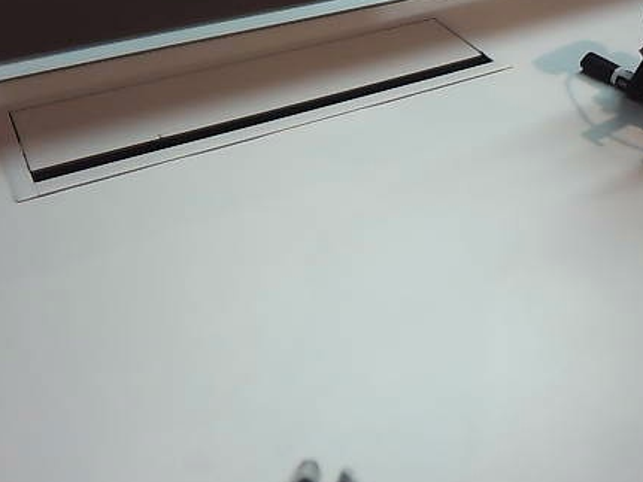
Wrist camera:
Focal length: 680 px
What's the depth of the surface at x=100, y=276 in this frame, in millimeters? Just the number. 398
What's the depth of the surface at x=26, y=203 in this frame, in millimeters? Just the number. 446
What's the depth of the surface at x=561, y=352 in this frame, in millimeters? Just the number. 349
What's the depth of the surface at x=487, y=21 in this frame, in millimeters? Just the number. 639
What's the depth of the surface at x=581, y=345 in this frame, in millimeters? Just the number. 352
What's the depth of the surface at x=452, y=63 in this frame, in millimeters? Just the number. 578
